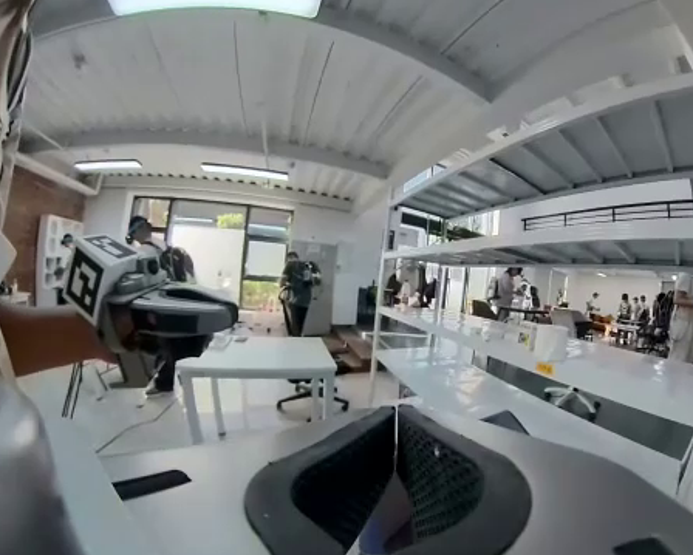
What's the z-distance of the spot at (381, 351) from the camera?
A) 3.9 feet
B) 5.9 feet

B

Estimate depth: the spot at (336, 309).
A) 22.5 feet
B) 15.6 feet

B

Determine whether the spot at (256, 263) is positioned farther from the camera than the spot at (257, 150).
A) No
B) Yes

B

